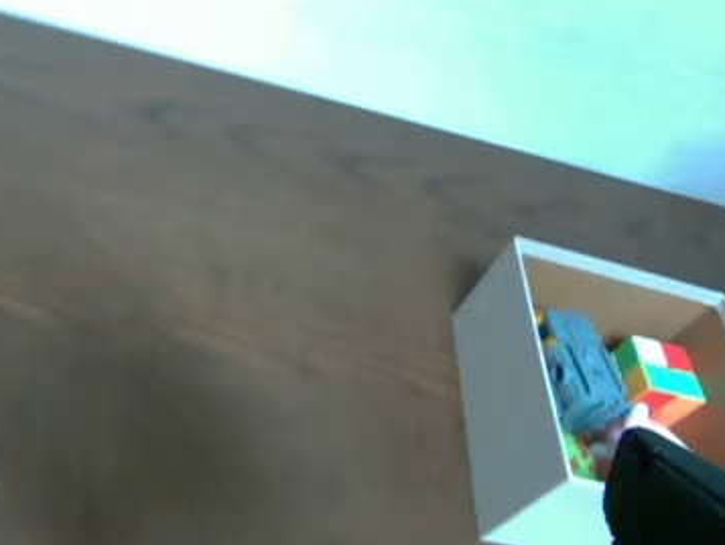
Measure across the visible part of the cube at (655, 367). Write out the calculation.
Actual span ≈ 6.7 cm
Edge pixels: (644, 338), (676, 421)
Apparent span = sqrt((676 - 644)^2 + (421 - 338)^2) = 89 px
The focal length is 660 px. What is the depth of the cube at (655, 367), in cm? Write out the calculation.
Distance = focal length * actual span / apparent span = 660 * 6.7 / 89 = 49.7 cm
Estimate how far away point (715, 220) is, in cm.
76.0
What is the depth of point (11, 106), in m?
0.57
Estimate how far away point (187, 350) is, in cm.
46.1
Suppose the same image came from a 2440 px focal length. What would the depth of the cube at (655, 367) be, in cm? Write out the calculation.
Distance = focal length * actual span / apparent span = 2440 * 6.7 / 89 = 183.7 cm
